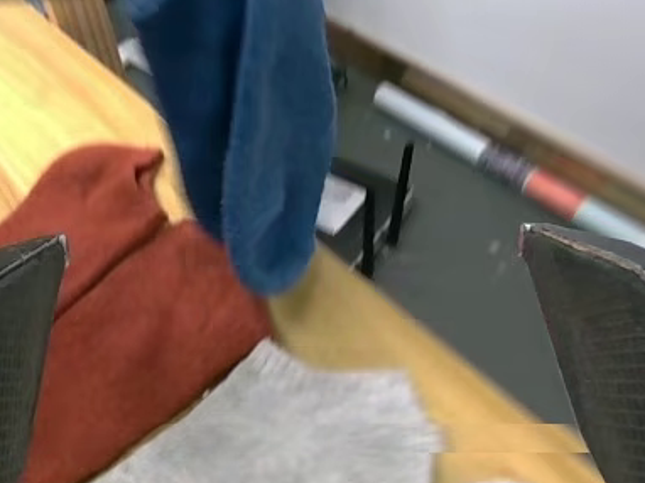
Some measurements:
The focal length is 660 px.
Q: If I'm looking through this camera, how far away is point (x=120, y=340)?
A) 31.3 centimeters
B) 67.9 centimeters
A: A
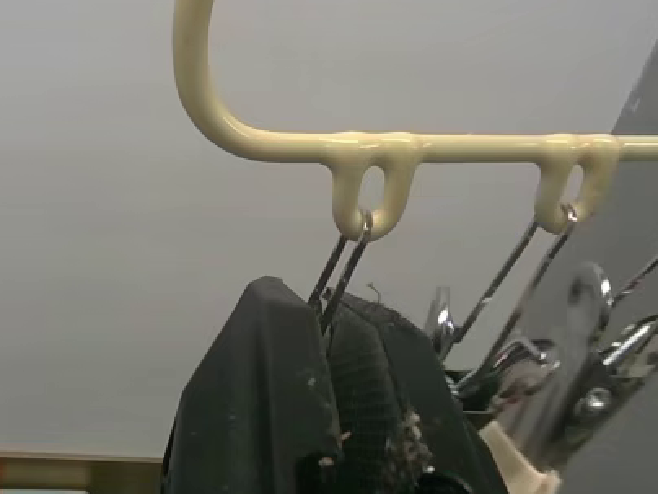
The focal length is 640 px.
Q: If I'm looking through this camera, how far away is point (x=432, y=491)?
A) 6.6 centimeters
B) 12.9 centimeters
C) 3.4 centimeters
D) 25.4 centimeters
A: A
